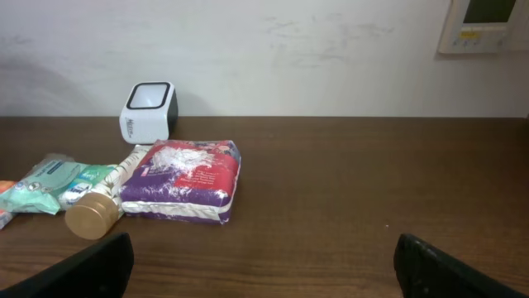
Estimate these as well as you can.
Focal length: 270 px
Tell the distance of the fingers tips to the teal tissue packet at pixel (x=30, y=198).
37.8cm.

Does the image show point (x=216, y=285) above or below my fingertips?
Below.

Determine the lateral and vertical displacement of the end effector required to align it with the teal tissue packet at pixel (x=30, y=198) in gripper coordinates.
Left 29.3cm, then down 12.5cm.

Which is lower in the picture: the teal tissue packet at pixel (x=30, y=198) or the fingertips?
The fingertips.

